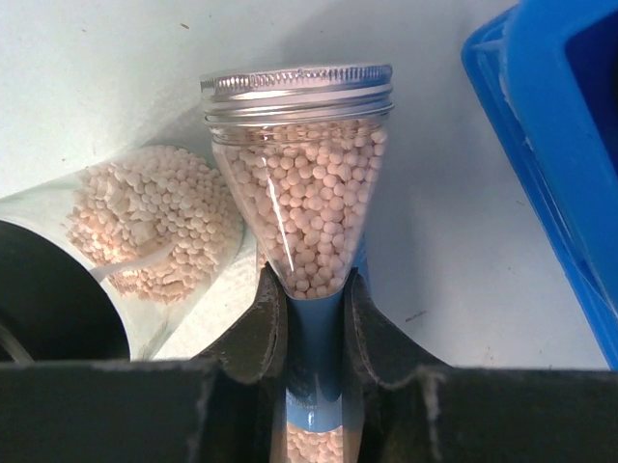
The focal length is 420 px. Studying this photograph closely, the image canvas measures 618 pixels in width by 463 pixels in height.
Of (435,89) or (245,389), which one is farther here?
(435,89)

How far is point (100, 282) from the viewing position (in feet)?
0.333

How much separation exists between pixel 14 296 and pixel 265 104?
0.222 ft

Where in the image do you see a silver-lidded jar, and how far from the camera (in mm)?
[303,183], 108 mm

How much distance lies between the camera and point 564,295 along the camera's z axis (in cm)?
16.8

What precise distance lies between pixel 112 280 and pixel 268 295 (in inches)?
1.55

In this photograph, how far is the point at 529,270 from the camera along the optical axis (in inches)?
6.58

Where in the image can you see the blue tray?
(548, 194)

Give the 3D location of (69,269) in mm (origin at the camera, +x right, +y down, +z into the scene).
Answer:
(-55, 9, 97)

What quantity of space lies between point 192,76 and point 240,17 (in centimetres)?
3.0

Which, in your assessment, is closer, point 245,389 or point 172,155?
point 245,389

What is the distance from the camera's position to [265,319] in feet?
0.315

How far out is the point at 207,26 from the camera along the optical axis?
15.6cm

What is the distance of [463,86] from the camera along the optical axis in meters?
0.145

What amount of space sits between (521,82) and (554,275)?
12.5 cm

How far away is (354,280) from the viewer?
0.407ft

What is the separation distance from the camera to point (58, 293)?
0.299 feet

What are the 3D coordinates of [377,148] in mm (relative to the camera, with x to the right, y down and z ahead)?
(18, -22, 110)

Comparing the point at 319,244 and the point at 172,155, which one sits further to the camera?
the point at 172,155
